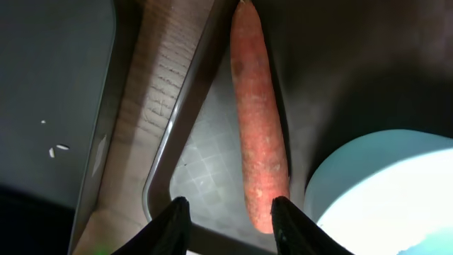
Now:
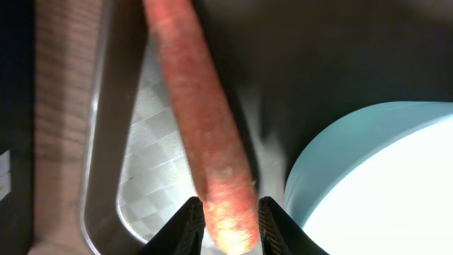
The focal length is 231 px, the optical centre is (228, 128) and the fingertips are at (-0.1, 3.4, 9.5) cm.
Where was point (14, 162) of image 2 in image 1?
[104, 143]
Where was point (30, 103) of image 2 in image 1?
[120, 98]
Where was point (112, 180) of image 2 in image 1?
[172, 165]
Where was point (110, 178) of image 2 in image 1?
[171, 163]
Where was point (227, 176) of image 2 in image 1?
[276, 171]
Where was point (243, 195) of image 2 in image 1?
[284, 187]
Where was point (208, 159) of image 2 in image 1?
[264, 157]
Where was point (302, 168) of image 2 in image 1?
[323, 174]
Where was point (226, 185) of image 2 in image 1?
[274, 178]
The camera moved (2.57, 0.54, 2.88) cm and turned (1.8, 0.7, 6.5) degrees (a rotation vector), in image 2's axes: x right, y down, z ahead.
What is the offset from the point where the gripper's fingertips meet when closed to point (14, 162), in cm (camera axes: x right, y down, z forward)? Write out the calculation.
Match in image 1: (104, 143)
Lens distortion: small
With the camera's turn undone = (104, 143) rotated by (-1.8, -0.7, -6.5) degrees = (103, 165)
Parallax in x = 103 - 14 = 89 px
Pixels from centre = 103 - 228 = -125 px
Depth = (focal length * move right - pixels from centre * move ahead) / parallax = (231 * 2.57 - (-125) * 2.88) / 89 = (593.67 - (-360)) / 89 = 953.67 / 89 = 10.7 cm
Right of the camera ≈ -10.1 cm
Down from the camera ≈ 1.6 cm
From the fingertips = (right, down, depth) - fingertips = (-10.1, 1.6, 10.7) - (-0.1, 3.4, 9.5) = (-10.0, -1.8, 1.2) cm
Between the fingers? no
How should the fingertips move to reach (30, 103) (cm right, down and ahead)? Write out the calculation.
Match in image 1: (120, 98)
Lens distortion: small
With the camera's turn undone = (120, 98) rotated by (-1.8, -0.7, -6.5) degrees = (115, 118)
Parallax in x = 115 - 30 = 85 px
Pixels from centre = 115 - 228 = -113 px
Depth = (focal length * move right - pixels from centre * move ahead) / parallax = (231 * 2.57 - (-113) * 2.88) / 85 = (593.67 - (-325.44)) / 85 = 919.11 / 85 = 10.8 cm
Right of the camera = (x - centre x) * depth / focal length = (30 - 228) * 10.8 / 231 = -9.3 cm
Down from the camera = (y - centre y) * depth / focal length = (103 - 128) * 10.8 / 231 = -1.2 cm
From the fingertips = (right, down, depth) - fingertips = (-9.3, -1.2, 10.8) - (-0.1, 3.4, 9.5) = (-9.2, -4.6, 1.3) cm
Between the fingers? no
